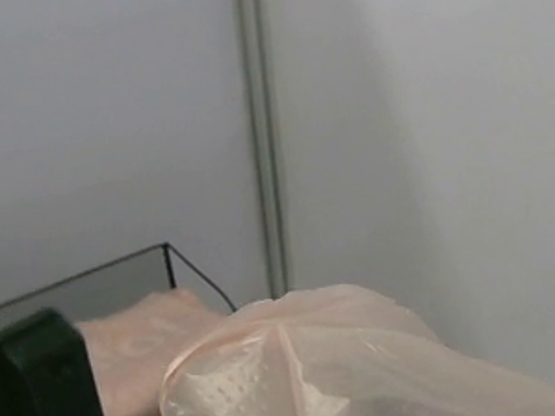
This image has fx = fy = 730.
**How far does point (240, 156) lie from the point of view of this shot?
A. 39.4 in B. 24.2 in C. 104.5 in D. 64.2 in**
A. 39.4 in

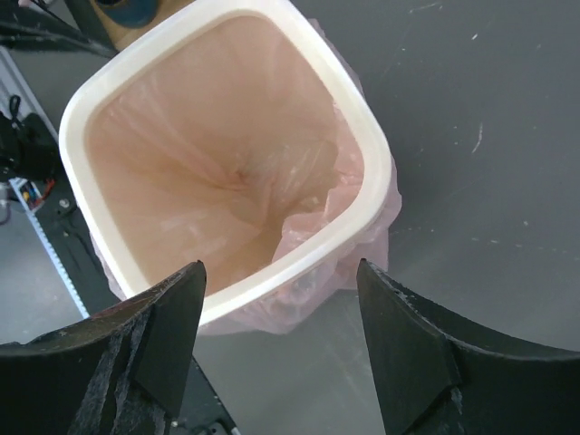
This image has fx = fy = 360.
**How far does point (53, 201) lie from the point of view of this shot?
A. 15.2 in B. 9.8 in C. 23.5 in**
C. 23.5 in

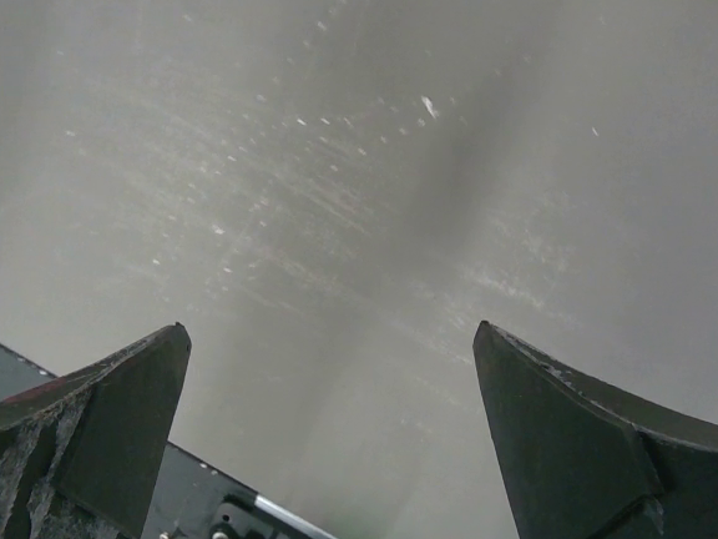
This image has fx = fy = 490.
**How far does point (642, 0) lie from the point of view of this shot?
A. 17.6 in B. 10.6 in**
B. 10.6 in

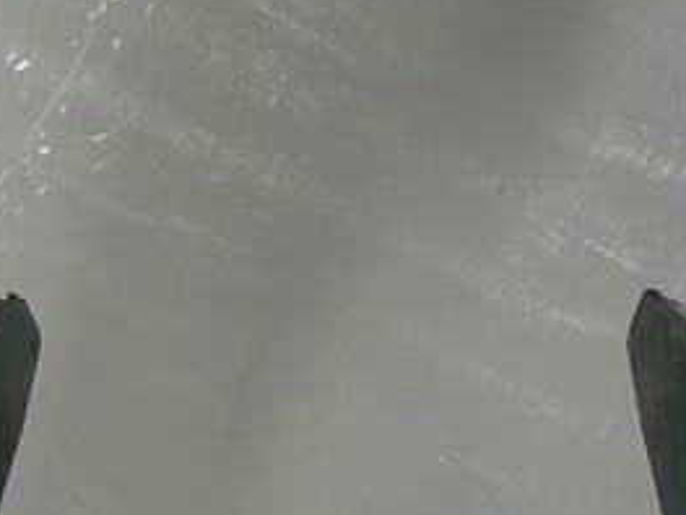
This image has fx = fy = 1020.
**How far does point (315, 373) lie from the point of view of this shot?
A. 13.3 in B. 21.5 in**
A. 13.3 in

